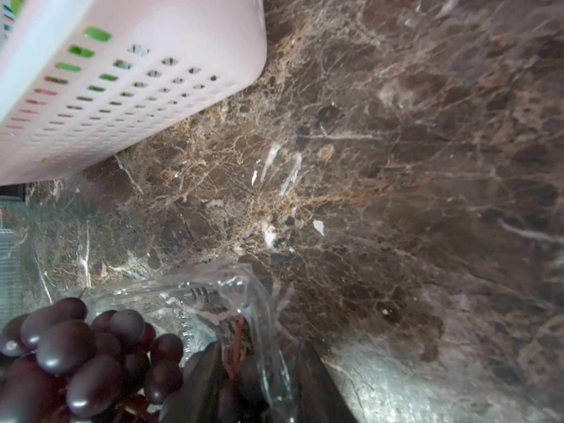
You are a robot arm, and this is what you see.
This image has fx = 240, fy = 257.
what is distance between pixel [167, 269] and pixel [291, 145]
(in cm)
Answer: approximately 13.5 cm
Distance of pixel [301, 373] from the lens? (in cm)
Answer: approximately 8.0 cm
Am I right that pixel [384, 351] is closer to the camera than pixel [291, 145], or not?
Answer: yes
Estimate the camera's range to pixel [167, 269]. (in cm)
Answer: approximately 18.4 cm
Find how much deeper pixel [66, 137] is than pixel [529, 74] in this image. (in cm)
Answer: approximately 3.3 cm
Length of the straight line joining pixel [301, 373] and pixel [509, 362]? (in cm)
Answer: approximately 8.1 cm
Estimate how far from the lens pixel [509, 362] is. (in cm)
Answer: approximately 9.9 cm
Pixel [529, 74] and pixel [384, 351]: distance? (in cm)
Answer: approximately 11.8 cm
